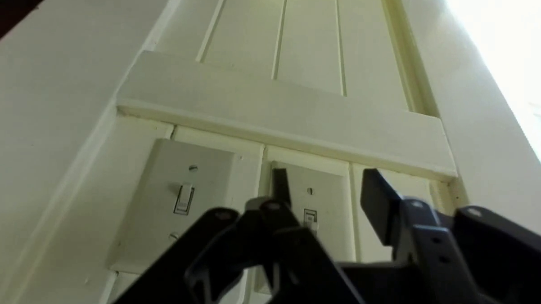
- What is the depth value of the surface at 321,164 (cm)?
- 30.4 centimeters
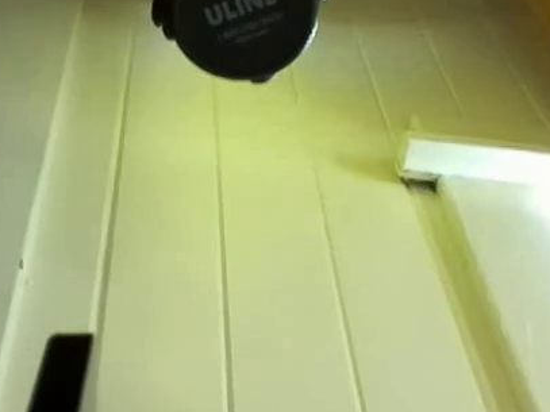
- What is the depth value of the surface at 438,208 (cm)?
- 82.4 centimeters
